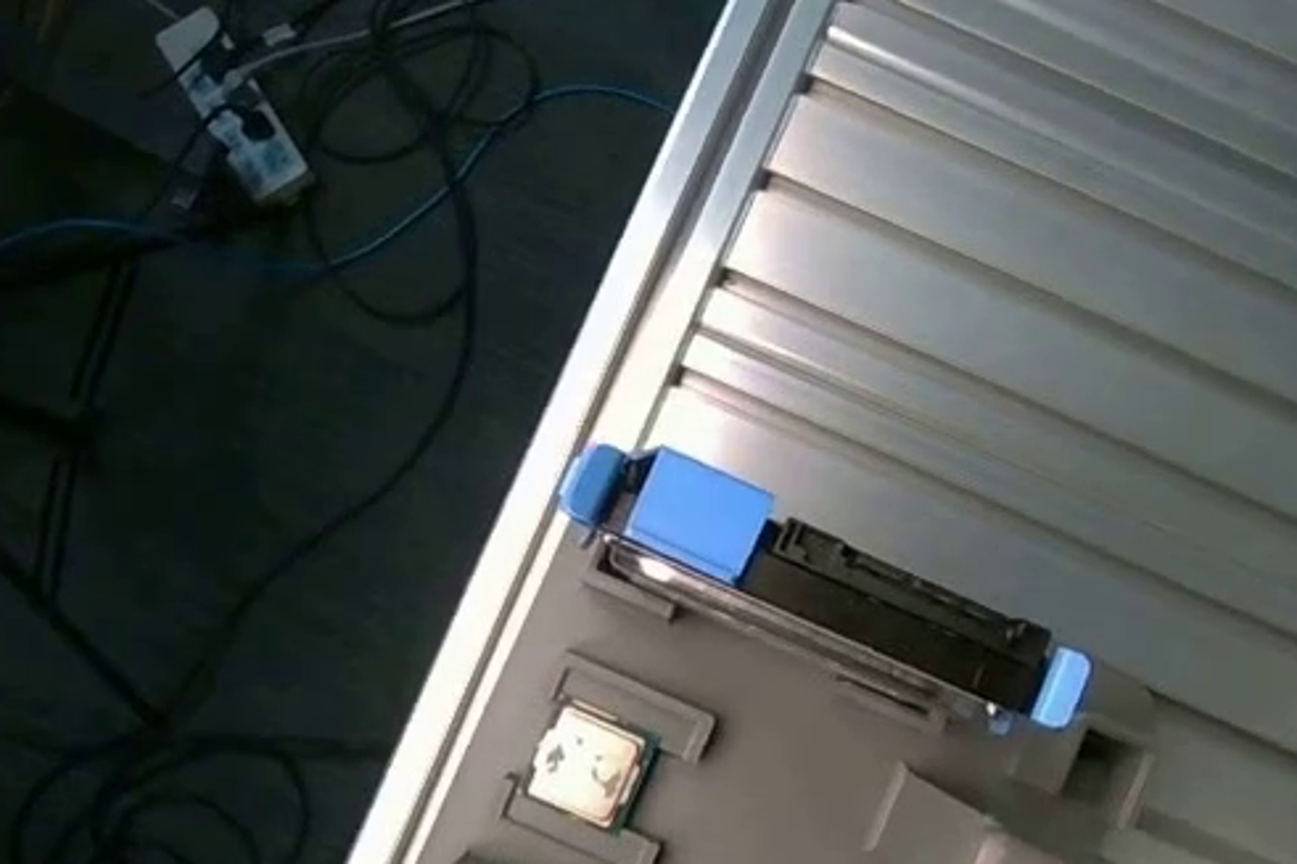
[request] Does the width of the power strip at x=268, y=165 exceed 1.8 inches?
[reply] Yes
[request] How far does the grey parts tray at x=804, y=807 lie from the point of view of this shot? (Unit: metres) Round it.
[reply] Around 0.36 metres
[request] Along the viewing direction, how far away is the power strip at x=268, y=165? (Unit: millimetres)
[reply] Around 1148 millimetres
